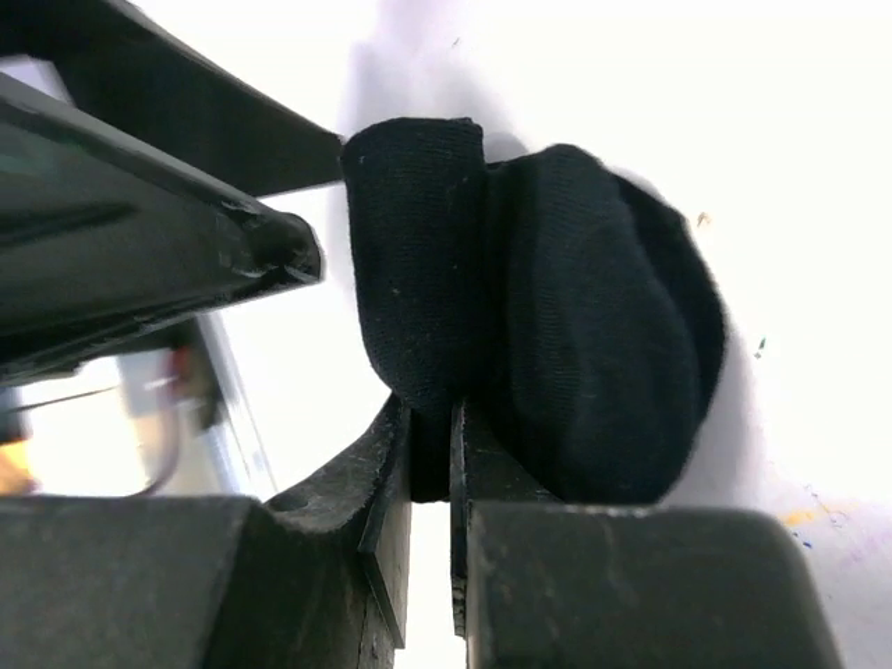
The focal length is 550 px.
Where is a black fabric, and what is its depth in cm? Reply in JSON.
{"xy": [527, 285], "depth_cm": 12.1}
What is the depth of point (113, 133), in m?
0.096
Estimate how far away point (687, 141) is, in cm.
10.3
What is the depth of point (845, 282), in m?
0.087
